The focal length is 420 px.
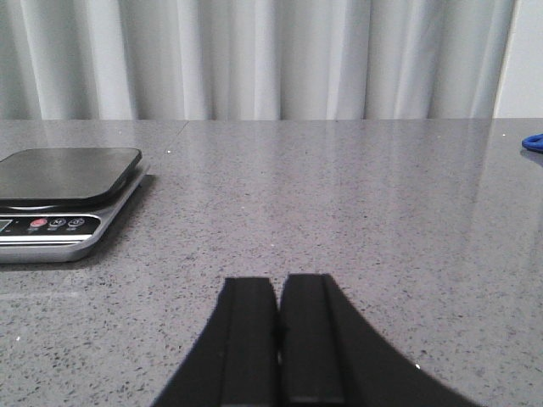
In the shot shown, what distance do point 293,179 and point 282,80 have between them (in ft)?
1.122

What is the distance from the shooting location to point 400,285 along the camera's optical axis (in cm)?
29.1

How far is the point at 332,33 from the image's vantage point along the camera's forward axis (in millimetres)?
728

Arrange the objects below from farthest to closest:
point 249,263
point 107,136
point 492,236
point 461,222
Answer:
point 107,136
point 461,222
point 492,236
point 249,263

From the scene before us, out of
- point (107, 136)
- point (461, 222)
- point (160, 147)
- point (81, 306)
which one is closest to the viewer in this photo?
point (81, 306)

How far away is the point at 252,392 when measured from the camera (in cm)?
7.0

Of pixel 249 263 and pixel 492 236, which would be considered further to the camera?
pixel 492 236

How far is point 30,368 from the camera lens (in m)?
0.223

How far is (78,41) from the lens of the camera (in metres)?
0.746

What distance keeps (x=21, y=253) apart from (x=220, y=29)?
0.552 meters

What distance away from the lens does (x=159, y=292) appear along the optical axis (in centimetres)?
28.4

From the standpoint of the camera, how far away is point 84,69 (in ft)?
2.509

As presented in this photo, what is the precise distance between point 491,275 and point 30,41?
775 millimetres

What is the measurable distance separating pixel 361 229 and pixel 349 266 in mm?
65

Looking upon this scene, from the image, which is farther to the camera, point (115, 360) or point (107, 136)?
point (107, 136)

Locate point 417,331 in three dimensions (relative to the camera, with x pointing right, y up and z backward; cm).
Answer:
(8.8, -8.2, -24.8)

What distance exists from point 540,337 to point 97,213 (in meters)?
0.325

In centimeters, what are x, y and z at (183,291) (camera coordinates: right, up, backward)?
(-5.8, -6.7, -28.6)

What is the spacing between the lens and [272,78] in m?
0.754

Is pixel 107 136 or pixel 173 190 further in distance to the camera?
pixel 107 136

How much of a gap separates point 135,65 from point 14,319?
23.08 inches

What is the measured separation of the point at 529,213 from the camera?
1.310 feet

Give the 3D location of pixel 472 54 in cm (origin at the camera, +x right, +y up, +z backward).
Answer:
(36.2, 24.8, -75.0)
